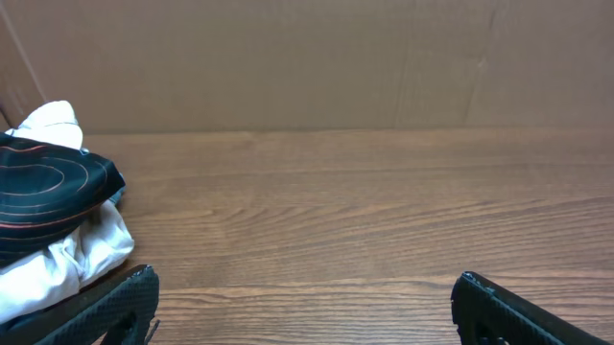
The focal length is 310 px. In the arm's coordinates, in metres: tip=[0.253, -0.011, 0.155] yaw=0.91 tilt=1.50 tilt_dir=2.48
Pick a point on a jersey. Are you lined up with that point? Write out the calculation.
Jersey: at (48, 195)
Going straight down, the gripper lands: below the picture
Offset right in the picture ≈ -0.198 m
Offset up in the picture ≈ 0.129 m
Picture right, in the arm's axes = (cos(yaw), sin(yaw)) = (cos(0.91), sin(0.91)) = (0.614, 0.790)
Picture up, in the arm's axes = (-sin(yaw), cos(yaw)) = (-0.790, 0.614)
Move = offset right × picture right + offset up × picture up = -0.198 × (0.614, 0.790) + 0.129 × (-0.790, 0.614) = (-0.223, -0.077) m
New position = tip + move = (0.253, -0.011) + (-0.223, -0.077) = (0.030, -0.088) m
Distance to move = √((-0.223)² + (-0.077)²) = 0.236 m
Lined up (within 0.02 m)? 0.236 ≥ 0.02, so no
